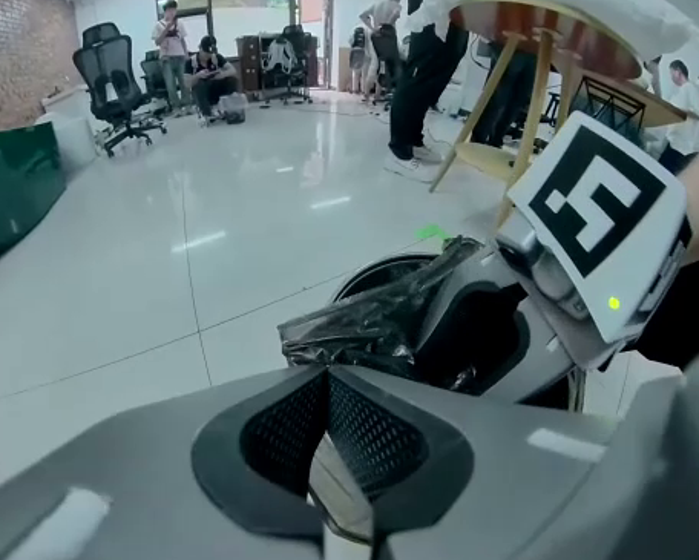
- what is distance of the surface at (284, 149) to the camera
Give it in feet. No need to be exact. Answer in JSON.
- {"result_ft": 4}
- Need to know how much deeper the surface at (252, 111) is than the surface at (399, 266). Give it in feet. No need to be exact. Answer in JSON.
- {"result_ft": 7}
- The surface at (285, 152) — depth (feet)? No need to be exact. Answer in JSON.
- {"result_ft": 4}
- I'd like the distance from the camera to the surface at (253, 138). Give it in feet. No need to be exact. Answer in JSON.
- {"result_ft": 5}
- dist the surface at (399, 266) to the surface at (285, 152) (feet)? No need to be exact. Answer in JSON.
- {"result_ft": 4}
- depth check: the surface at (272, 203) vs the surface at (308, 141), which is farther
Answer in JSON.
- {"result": "surface at (308, 141)"}
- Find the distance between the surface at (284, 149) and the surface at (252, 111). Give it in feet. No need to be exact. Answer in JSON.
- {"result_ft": 6}
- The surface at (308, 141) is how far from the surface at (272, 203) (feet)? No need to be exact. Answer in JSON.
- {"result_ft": 3}
